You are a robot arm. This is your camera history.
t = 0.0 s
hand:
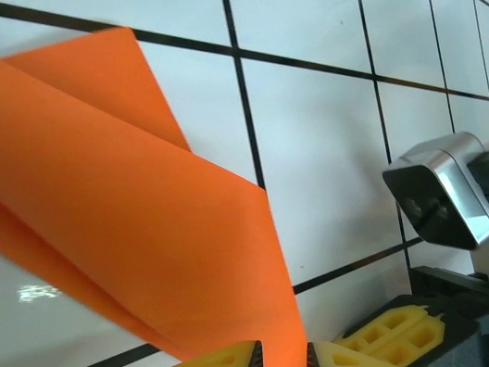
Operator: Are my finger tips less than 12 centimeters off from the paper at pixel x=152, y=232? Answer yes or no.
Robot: yes
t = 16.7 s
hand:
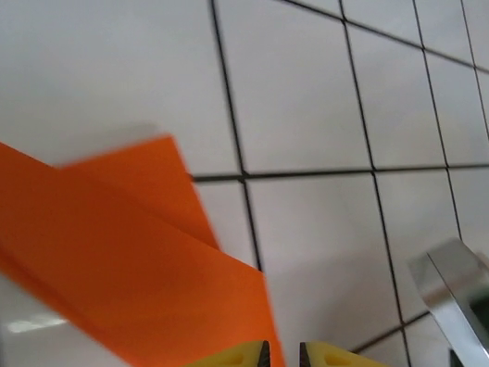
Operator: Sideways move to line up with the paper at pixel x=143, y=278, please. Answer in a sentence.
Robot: The lateral shift required before the jaws line up with the paper at pixel x=143, y=278 is 5.2 centimeters to the left.
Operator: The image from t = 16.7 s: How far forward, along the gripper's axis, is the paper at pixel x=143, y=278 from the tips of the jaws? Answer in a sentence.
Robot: Looking down the gripper's axis, the fingertips are behind the paper at pixel x=143, y=278 by 4.3 centimeters.
